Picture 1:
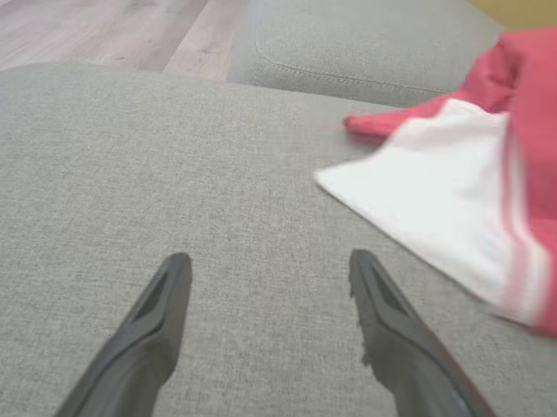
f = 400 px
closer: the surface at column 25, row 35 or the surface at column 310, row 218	The surface at column 310, row 218.
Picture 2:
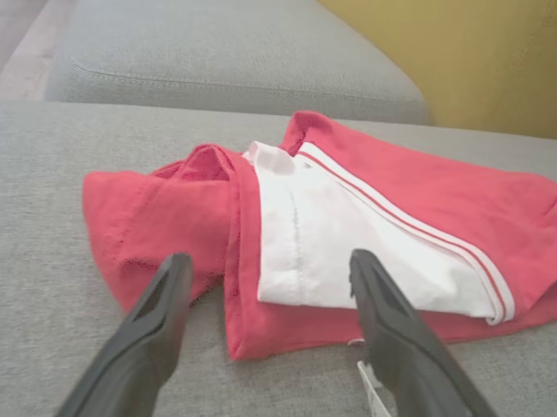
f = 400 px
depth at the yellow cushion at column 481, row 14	611 millimeters.
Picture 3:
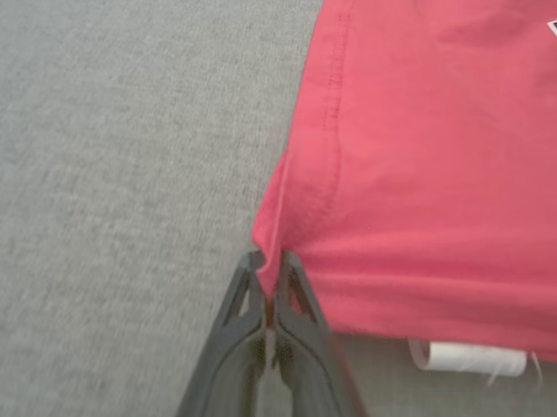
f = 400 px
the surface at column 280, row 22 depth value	210 millimeters.
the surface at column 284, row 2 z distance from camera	226 millimeters.
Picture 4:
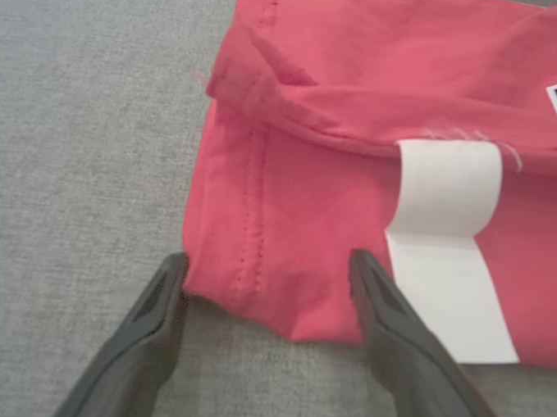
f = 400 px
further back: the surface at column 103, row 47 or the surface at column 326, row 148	The surface at column 103, row 47.
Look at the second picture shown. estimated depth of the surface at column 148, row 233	163 millimeters.
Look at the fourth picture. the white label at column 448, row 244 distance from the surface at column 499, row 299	18 millimeters.
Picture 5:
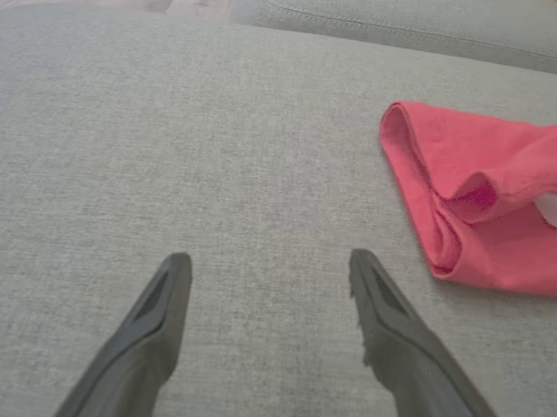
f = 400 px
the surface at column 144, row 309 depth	84 millimeters.
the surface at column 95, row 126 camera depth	209 millimeters.
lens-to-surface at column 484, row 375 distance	140 millimeters.
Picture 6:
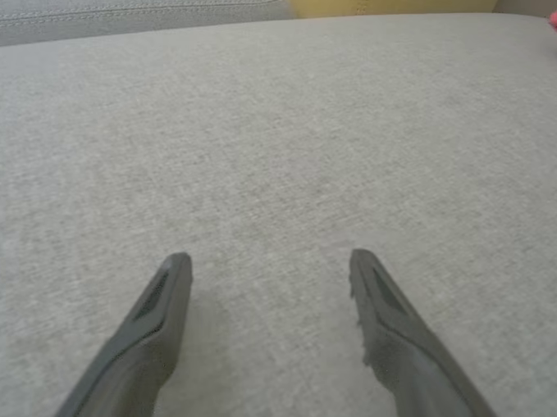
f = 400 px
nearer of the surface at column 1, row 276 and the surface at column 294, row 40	The surface at column 1, row 276.
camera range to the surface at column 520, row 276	135 millimeters.
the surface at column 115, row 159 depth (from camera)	149 millimeters.
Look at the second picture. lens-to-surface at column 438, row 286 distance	181 millimeters.
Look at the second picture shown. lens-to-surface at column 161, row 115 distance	335 millimeters.
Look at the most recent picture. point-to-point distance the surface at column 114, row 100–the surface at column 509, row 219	174 millimeters.
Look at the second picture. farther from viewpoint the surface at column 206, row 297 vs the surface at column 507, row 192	The surface at column 507, row 192.
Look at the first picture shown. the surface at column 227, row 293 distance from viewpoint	179 millimeters.
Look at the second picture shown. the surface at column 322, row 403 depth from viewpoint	154 millimeters.
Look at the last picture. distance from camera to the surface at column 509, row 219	155 millimeters.
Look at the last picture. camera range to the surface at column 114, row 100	184 millimeters.
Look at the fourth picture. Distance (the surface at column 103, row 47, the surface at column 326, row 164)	119 millimeters.
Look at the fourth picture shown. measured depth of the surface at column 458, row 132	114 millimeters.
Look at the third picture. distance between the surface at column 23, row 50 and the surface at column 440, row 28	197 millimeters.
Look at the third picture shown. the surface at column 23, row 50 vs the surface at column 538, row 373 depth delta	52 millimeters.
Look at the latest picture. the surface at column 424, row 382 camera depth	67 millimeters.
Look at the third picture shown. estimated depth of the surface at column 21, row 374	98 millimeters.
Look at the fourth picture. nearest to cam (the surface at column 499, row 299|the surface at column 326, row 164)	The surface at column 499, row 299.
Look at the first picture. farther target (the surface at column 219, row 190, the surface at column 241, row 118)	The surface at column 241, row 118.
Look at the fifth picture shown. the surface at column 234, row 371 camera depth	129 millimeters.
